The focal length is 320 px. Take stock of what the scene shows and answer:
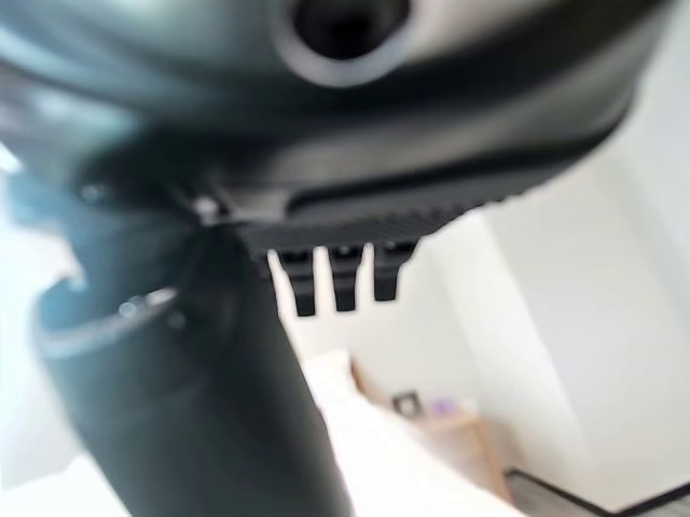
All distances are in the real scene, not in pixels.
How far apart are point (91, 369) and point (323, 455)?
1.92 inches

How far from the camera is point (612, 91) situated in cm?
5.0

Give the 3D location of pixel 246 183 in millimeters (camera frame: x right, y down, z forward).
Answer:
(-16, -14, 54)

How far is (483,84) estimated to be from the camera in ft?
0.151

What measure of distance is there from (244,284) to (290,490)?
4.3 centimetres

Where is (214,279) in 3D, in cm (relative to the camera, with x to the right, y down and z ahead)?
(-2.4, 0.2, 6.0)

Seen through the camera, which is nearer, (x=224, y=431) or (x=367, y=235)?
(x=224, y=431)

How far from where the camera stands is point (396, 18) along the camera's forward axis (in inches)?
1.58

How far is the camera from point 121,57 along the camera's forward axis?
39mm

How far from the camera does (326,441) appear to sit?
0.075 m

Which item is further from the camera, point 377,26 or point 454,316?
point 454,316

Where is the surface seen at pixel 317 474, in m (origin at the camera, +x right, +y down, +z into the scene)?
(-0.006, 0.044, 0.070)

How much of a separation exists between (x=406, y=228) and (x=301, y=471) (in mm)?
58

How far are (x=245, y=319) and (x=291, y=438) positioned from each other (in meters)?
0.026

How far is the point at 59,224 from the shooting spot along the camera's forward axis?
51mm

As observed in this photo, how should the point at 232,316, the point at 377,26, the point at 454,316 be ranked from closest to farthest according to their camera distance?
the point at 377,26
the point at 232,316
the point at 454,316

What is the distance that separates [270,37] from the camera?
1.57 inches

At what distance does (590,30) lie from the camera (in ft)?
0.139

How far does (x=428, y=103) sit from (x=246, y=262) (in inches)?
1.69

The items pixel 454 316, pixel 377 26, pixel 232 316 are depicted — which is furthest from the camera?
pixel 454 316

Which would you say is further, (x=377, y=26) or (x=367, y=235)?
(x=367, y=235)

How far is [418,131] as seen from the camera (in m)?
0.050
